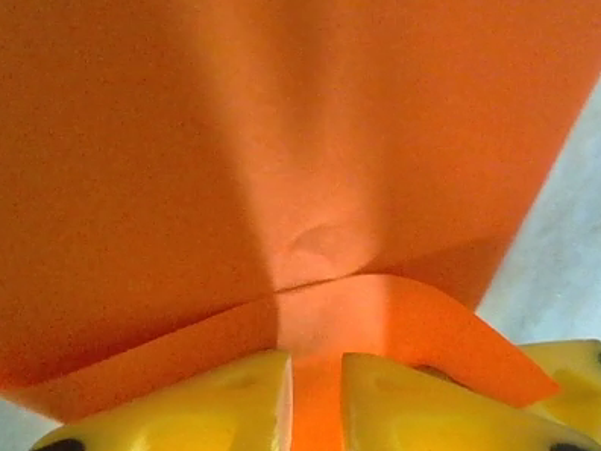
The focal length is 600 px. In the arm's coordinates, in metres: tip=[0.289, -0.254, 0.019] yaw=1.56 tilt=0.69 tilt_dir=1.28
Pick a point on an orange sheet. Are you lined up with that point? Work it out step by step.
Orange sheet: at (272, 44)
Going straight down, the gripper lands at: (301, 364)
Gap right in the picture ≈ -0.003 m
Gap up in the picture ≈ 0.056 m
Picture right, in the arm's axes = (cos(yaw), sin(yaw)) = (cos(1.56), sin(1.56)) = (0.011, 1.000)
Picture up, in the arm's axes = (-sin(yaw), cos(yaw)) = (-1.000, 0.011)
Move = gap right × picture right + gap up × picture up = -0.003 × (0.011, 1.000) + 0.056 × (-1.000, 0.011) = (-0.056, -0.002) m
New position = tip + move = (0.289, -0.254) + (-0.056, -0.002) = (0.233, -0.256) m
Length of the move = √((-0.056)² + (-0.002)²) = 0.056 m
Lined up (within 0.02 m)? 0.056 ≥ 0.02, so no
